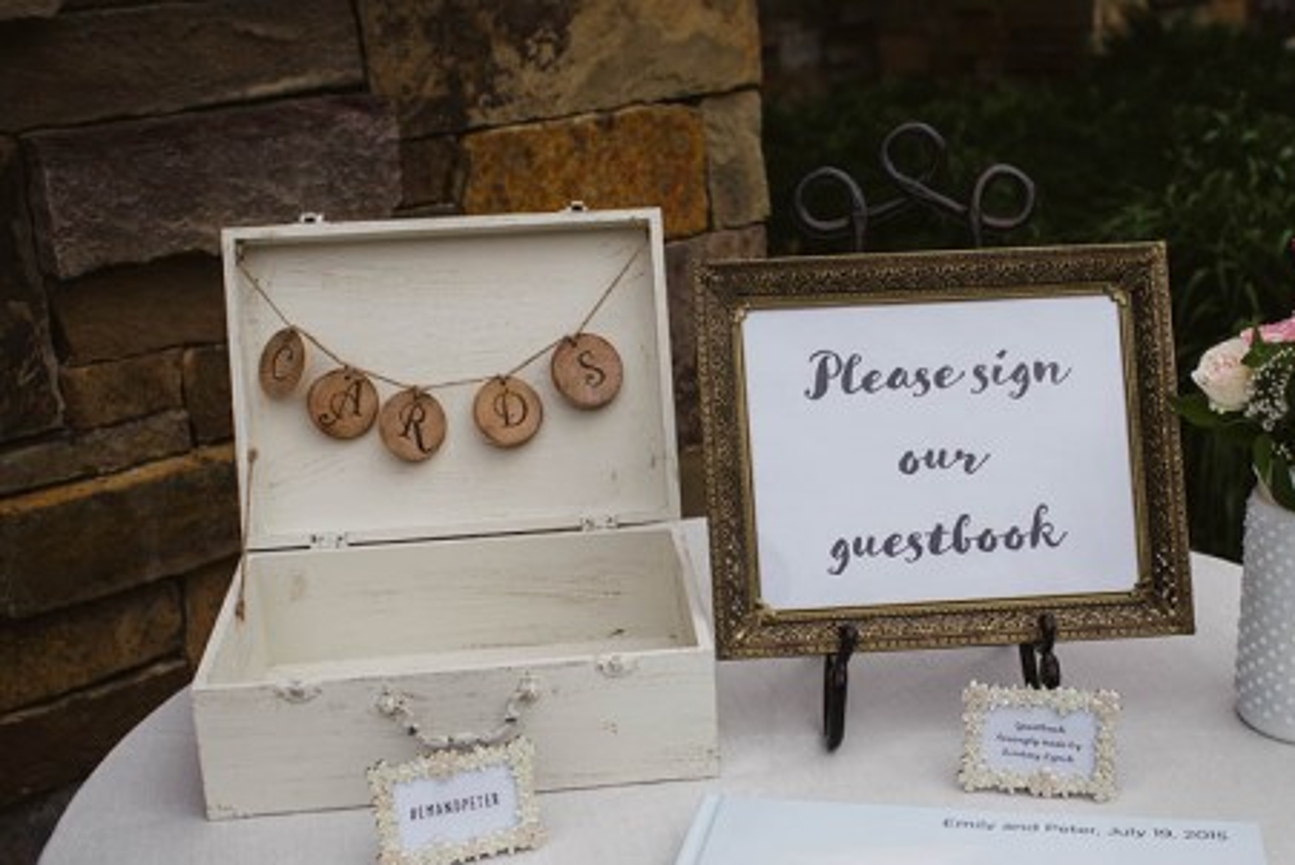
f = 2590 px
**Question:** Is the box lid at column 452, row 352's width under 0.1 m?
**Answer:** no

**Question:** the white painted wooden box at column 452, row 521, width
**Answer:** 0.30 m

